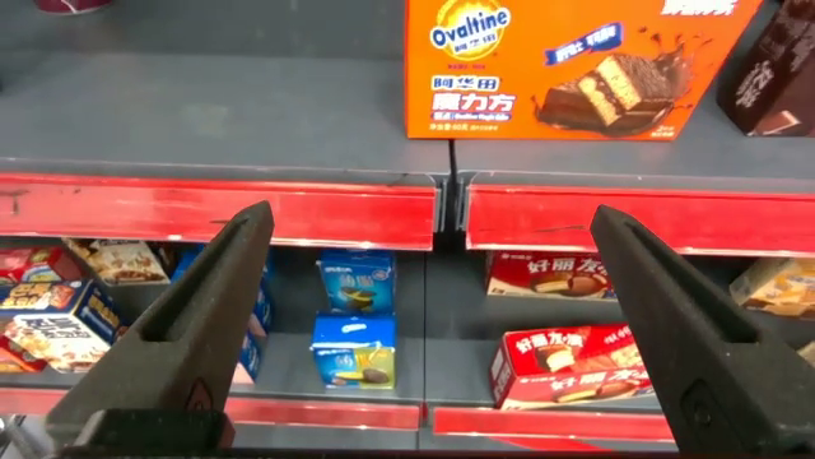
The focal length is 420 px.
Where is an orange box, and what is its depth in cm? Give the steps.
Pixel: (576, 69)
Edges: (406, 70), (717, 70)
Size in pixels = 717 - 406 = 311 px
Physical size ≈ 16.9 cm
Depth = focal length × physical size / size in pixels = 420 × 16.9 / 311 = 22.8 cm
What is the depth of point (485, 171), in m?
0.246
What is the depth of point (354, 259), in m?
0.536
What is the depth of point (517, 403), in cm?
51.9
